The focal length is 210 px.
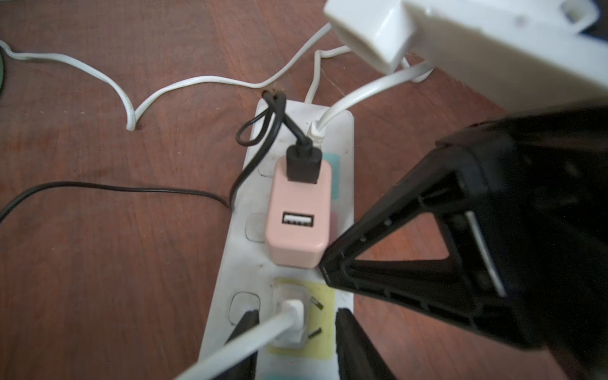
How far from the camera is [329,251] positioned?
119 mm

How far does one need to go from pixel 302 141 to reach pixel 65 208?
6.99 inches

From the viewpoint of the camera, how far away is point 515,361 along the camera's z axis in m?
0.14

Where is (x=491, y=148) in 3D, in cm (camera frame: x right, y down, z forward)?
(5.5, -1.2, 6.1)

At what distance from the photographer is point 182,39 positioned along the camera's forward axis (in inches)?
8.73

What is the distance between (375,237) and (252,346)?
0.06 metres

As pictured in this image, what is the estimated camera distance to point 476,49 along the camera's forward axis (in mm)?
64

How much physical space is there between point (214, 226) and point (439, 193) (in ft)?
0.45

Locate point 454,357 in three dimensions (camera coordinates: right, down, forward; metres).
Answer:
(0.101, 0.101, 0.138)

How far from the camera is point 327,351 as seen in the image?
0.13 meters

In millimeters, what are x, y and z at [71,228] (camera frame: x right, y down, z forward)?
(-157, 22, 145)

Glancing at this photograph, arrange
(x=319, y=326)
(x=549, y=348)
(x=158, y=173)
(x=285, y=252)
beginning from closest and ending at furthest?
(x=549, y=348) → (x=285, y=252) → (x=319, y=326) → (x=158, y=173)

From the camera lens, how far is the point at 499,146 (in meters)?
0.06

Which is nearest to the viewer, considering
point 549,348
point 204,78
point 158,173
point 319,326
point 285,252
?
point 549,348

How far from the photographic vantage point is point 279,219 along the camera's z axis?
0.11 metres

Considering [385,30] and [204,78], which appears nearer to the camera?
[385,30]

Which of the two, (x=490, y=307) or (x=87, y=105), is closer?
(x=490, y=307)

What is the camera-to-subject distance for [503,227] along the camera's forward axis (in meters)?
0.06

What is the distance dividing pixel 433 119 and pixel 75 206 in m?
0.31

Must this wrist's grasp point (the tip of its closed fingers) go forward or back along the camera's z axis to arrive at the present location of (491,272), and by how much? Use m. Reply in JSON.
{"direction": "back", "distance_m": 0.031}

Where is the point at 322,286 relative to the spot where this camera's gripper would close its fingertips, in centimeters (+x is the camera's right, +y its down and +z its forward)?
(1.5, 0.9, 4.9)

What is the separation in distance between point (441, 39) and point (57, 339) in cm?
23.2

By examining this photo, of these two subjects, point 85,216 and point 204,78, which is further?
point 204,78

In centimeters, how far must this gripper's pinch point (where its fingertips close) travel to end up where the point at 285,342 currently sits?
4.4

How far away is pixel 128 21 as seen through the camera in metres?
0.23

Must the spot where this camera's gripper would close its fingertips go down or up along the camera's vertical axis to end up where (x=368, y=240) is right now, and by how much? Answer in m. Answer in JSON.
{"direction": "up", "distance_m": 0.030}
